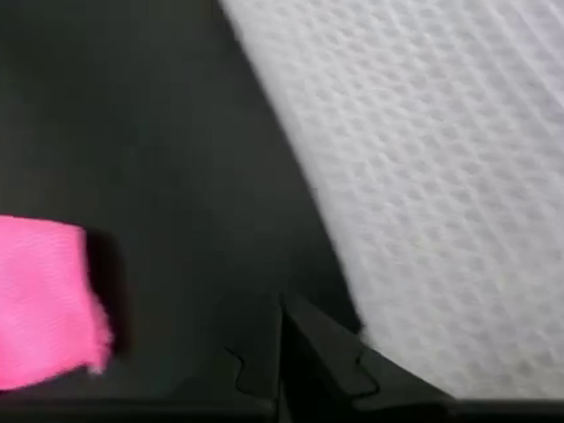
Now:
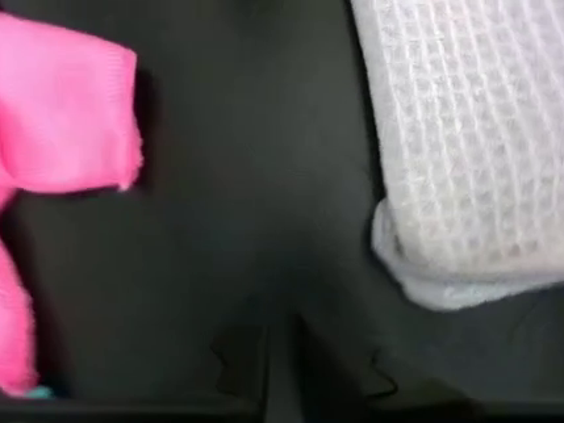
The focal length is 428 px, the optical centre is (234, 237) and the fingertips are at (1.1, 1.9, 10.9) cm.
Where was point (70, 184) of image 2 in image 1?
[41, 373]
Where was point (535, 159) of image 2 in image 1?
[521, 267]
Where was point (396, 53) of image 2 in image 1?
[342, 180]
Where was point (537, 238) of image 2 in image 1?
[545, 351]
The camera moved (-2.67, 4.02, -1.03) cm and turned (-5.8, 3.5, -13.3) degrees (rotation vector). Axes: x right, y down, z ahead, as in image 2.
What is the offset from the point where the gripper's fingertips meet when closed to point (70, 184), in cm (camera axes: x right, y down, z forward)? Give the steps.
Match in image 1: (41, 373)
Lens distortion: small
Without the rotation = (41, 373) rotated by (5.8, -3.5, 13.3) degrees = (-8, 280)
Shift in y = 280 − 184 = 96 px
Pixels from centre = 280 − 237 = 43 px
Depth = (focal length × move down − pixels from centre × move ahead) ÷ shift = (428 × 4.02 − 43 × (-1.03)) ÷ 96 = (1720.56 − (-44.29)) ÷ 96 = 1764.85 ÷ 96 = 18.4 cm
Right of the camera = (x − centre x) × depth ÷ focal length = (70 − 234) × 18.4 ÷ 428 = -7.1 cm
Down from the camera = (y − centre y) × depth ÷ focal length = (184 − 237) × 18.4 ÷ 428 = -2.3 cm
Offset = (right, down, depth) − fingertips = (-7.1, -2.3, 18.4) − (1.1, 1.9, 10.9) = (-8.2, -4.2, 7.5) cm
Would closing now pinch that exact spot? no
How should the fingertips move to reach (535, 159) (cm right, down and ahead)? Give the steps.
Match in image 1: (521, 267)
Lens distortion: small
Without the rotation = (521, 267) rotated by (5.8, -3.5, 13.3) degrees = (473, 283)
Shift in y = 283 − 159 = 124 px
Pixels from centre = 283 − 237 = 46 px
Depth = (focal length × move down − pixels from centre × move ahead) ÷ shift = (428 × 4.02 − 46 × (-1.03)) ÷ 124 = (1720.56 − (-47.38)) ÷ 124 = 1767.94 ÷ 124 = 14.3 cm
Right of the camera ≈ 10.2 cm
Down from the camera ≈ -2.7 cm
Offset = (right, down, depth) − fingertips = (10.2, -2.7, 14.3) − (1.1, 1.9, 10.9) = (9.1, -4.6, 3.4) cm
Would closing now pinch that exact spot? no
